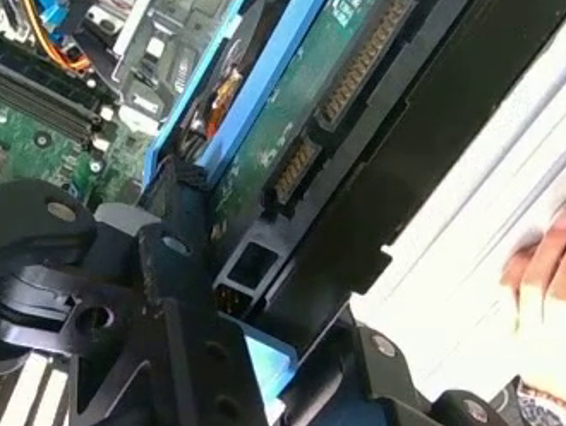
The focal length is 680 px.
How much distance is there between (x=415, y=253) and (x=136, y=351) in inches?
17.21

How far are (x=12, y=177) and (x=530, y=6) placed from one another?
40.7cm

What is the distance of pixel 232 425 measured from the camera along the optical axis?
78mm

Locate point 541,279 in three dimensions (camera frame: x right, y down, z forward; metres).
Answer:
(0.173, 0.046, 0.483)

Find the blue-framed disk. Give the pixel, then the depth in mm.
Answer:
(371, 85), 110 mm

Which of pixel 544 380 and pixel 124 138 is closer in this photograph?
pixel 124 138

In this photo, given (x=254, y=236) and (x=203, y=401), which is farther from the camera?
(x=254, y=236)

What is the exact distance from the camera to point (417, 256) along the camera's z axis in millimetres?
518

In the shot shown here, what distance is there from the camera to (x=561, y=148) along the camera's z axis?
1.599 feet

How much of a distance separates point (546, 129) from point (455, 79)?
0.41 m

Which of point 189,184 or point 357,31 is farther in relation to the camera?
point 189,184

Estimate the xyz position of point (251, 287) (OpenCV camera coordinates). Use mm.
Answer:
(-6, 14, 124)

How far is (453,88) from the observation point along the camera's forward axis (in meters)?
0.11

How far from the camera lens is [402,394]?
0.378ft

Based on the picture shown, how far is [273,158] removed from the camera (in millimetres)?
123

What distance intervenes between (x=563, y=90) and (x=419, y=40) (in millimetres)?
402

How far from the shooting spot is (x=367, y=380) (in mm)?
113

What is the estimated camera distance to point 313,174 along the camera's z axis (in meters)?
0.12
